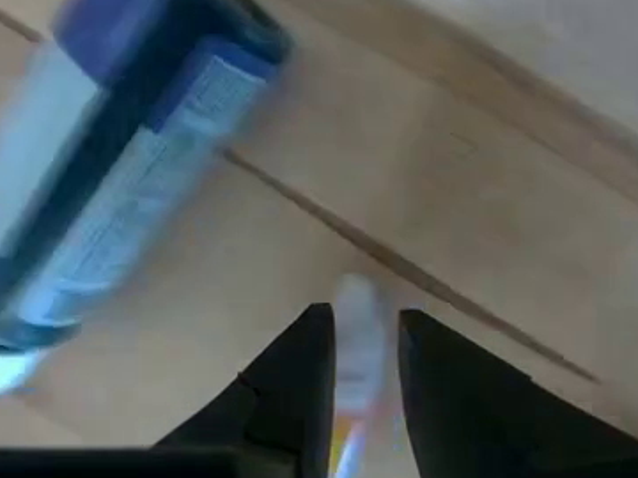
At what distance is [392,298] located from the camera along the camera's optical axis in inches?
5.06

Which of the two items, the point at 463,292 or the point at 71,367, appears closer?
the point at 463,292

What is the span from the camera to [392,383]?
0.13 metres

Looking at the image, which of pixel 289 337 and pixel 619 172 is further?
pixel 619 172

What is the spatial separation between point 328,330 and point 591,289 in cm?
6.0

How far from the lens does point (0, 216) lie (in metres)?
0.10

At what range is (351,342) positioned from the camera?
133 mm

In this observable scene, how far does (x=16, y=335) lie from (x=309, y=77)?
0.253 feet

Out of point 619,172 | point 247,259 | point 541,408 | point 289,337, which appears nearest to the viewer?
point 541,408

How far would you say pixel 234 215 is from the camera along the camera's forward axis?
131 millimetres

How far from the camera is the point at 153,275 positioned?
5.49 inches

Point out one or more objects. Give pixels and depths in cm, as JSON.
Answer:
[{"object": "slim pale bottle", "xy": [351, 376], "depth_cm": 13.4}, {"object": "blue-capped bottle", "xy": [87, 172], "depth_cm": 9.4}]

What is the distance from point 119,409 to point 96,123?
0.298 ft

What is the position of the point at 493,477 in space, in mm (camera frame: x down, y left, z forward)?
(26, -19, 64)

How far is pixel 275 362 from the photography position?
0.08m

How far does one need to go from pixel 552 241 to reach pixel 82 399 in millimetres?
125

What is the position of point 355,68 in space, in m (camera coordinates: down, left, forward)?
(-0.035, -0.007, 0.118)

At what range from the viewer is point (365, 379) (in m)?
0.13
